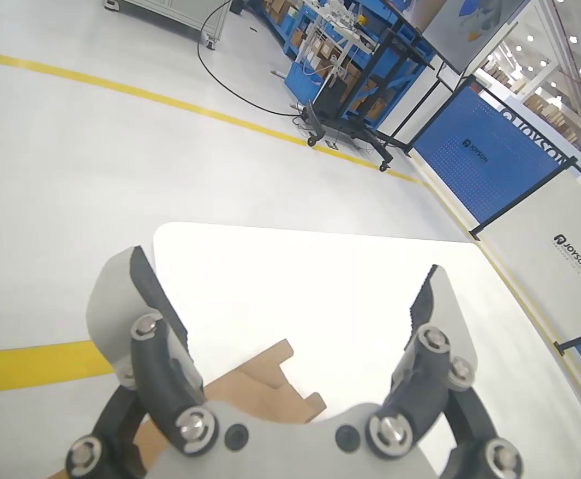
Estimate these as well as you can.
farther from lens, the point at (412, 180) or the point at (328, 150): the point at (412, 180)
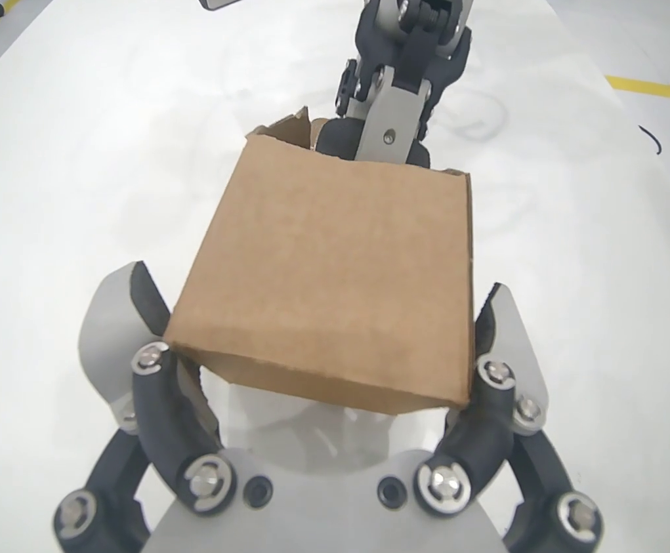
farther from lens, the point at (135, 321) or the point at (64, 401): the point at (64, 401)
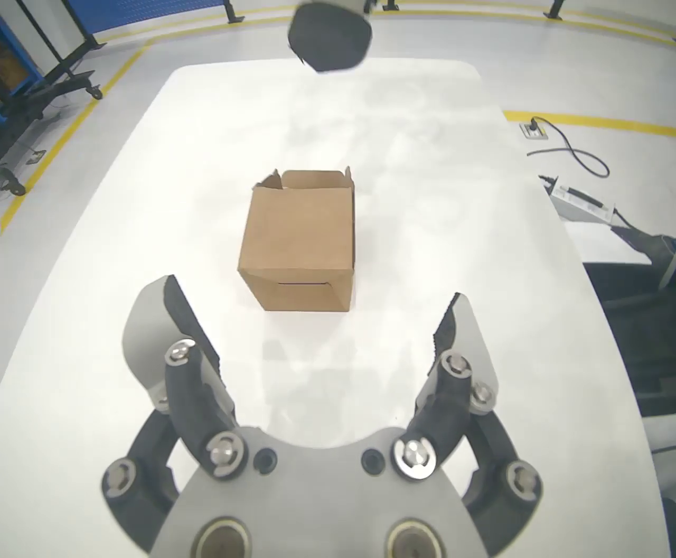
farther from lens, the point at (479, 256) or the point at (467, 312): the point at (479, 256)
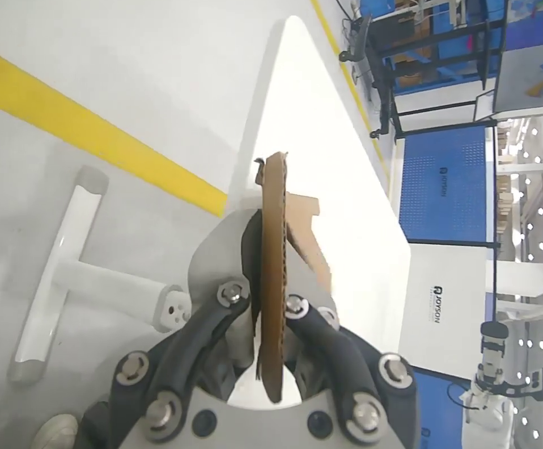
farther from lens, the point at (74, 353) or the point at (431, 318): the point at (431, 318)
